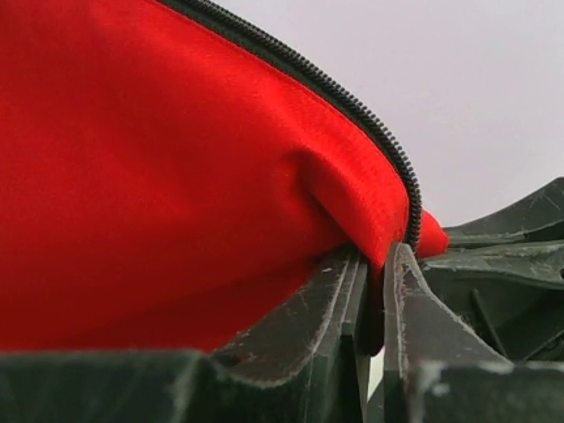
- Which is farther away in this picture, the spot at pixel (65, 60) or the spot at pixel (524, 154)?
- Probably the spot at pixel (524, 154).
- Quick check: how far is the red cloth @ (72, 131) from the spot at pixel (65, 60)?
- 16mm
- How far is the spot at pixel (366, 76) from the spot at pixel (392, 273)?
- Around 714mm, point to point.
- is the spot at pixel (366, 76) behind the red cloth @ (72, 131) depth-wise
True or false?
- True
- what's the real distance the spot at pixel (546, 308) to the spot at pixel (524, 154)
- Just about 540mm.
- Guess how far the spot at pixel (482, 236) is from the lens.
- I'd say 218mm.
